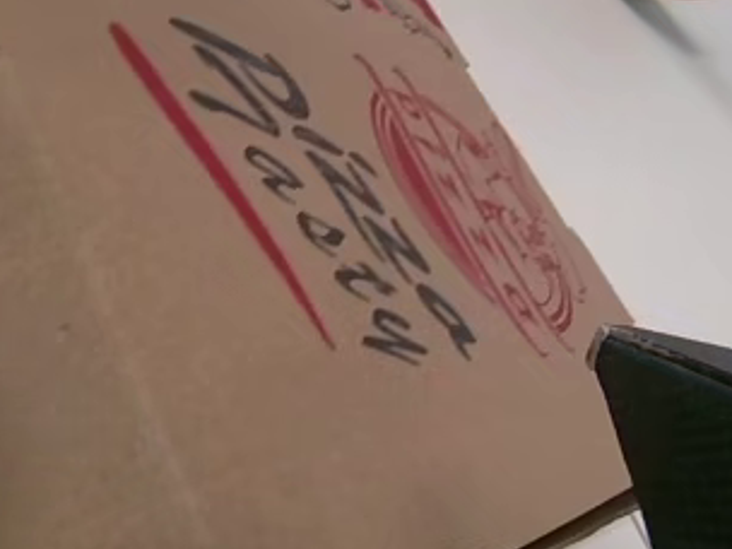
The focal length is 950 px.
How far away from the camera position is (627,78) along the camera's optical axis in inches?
17.89

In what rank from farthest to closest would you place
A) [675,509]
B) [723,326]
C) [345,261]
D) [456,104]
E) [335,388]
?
[723,326], [456,104], [345,261], [335,388], [675,509]

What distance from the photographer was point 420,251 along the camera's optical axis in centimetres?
18.7

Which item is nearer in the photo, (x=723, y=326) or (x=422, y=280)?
(x=422, y=280)

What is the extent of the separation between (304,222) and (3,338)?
63 millimetres

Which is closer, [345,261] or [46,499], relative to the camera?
[46,499]

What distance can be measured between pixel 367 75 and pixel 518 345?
0.238ft

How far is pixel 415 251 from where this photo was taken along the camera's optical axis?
18.6 cm

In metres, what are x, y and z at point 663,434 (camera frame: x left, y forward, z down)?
(-0.028, 0.096, 0.015)

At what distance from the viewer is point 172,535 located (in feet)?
0.319

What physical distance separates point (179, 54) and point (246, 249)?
4.2cm

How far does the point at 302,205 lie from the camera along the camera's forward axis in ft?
0.522

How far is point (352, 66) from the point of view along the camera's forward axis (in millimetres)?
220

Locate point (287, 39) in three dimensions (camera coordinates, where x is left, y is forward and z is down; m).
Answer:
(0.017, 0.200, -0.050)

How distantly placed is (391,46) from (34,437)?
17.4 centimetres

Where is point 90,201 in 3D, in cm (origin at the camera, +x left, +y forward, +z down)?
(3.4, 11.3, -0.9)

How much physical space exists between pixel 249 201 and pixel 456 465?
0.168 feet

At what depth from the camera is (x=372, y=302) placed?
0.158 meters

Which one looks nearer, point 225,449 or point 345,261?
point 225,449

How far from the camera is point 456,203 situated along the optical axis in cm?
22.1

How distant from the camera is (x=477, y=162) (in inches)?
9.83

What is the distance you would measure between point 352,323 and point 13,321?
5.8 cm

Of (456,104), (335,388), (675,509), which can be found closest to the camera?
(675,509)
